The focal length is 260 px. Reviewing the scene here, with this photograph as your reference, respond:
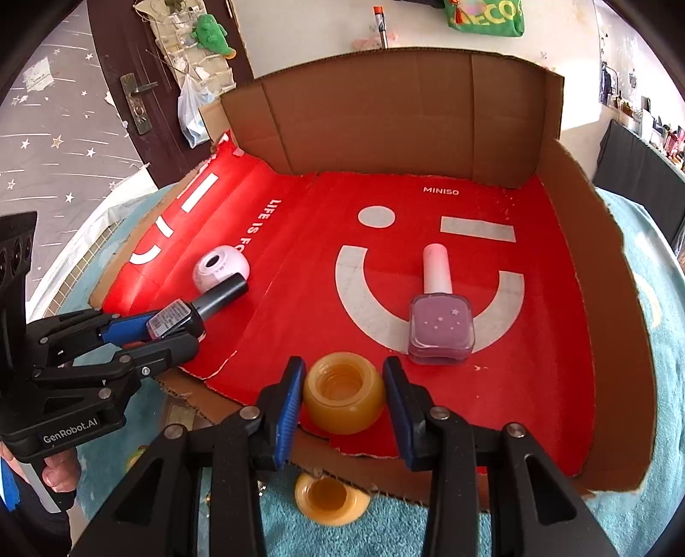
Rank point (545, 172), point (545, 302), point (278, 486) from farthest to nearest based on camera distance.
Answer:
point (545, 172) → point (545, 302) → point (278, 486)

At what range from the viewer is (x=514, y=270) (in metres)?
0.16

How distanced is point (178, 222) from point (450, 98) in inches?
11.62

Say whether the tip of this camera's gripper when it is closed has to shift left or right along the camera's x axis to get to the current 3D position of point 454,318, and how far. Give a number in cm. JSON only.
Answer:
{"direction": "right", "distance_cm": 5.6}

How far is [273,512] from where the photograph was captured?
0.10 m

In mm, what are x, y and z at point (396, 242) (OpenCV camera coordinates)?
(41, -43, 198)

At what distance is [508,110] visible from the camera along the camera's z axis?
15.1 centimetres

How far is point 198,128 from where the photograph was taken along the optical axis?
0.71 metres

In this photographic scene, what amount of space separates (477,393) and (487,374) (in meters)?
0.01

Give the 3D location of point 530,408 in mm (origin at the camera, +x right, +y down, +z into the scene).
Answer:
(100, 59, 105)

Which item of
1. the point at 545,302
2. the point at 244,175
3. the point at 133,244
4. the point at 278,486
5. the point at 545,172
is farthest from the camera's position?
the point at 244,175

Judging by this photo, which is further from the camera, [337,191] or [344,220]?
[337,191]

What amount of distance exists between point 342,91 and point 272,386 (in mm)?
256

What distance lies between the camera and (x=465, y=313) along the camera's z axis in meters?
0.13

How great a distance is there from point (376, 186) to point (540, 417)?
0.24 metres

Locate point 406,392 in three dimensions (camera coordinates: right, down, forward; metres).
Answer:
(0.022, 0.033, 0.087)

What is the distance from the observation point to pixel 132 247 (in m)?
0.19

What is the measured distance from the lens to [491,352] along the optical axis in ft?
0.43

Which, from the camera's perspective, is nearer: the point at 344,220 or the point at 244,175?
the point at 344,220

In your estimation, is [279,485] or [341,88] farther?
[341,88]

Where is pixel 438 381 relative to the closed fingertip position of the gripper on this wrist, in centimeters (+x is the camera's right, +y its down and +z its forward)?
(5.0, 0.8, 0.1)

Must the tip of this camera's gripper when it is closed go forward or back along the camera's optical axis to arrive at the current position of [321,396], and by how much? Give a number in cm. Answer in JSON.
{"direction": "back", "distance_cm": 3.1}

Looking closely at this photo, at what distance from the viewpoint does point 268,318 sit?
0.17 meters

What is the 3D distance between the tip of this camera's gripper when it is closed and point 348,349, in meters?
0.02

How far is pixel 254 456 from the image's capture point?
61mm

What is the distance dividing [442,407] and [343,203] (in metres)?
0.21

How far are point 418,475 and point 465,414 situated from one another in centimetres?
5.0
